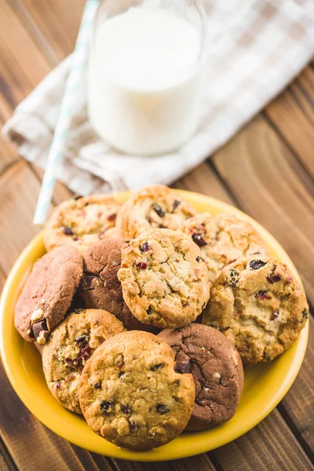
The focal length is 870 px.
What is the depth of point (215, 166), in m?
0.67
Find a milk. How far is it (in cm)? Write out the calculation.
Pixel: (144, 81)
Edges: (141, 153), (147, 9)
Apparent size = √((147 - 141)² + (153 - 9)²) = 144 px
Physical size ≈ 10.0 cm
Depth = focal length · physical size / apparent size = 870 · 10.0 / 144 = 60.4 cm
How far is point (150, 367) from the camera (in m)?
0.47
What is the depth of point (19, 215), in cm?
63.4
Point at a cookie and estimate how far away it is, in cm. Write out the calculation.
Pixel: (136, 392)
Edges: (107, 340), (164, 443)
Apparent size = √((164 - 107)² + (443 - 340)²) = 118 px
Physical size ≈ 6.3 cm
Depth = focal length · physical size / apparent size = 870 · 6.3 / 118 = 46.4 cm
